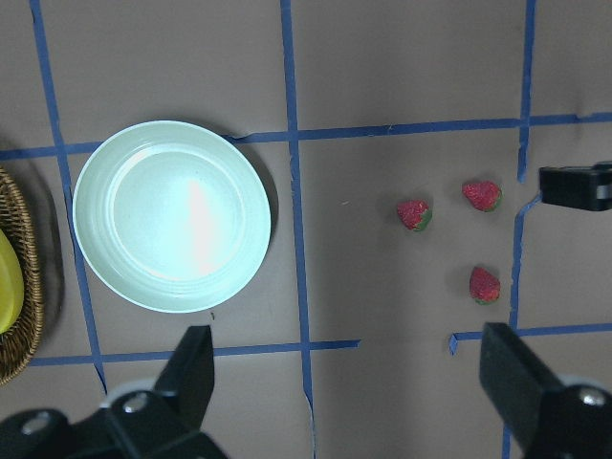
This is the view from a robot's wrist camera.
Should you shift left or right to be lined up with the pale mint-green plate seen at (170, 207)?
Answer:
Left
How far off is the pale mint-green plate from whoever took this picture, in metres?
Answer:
0.466 m
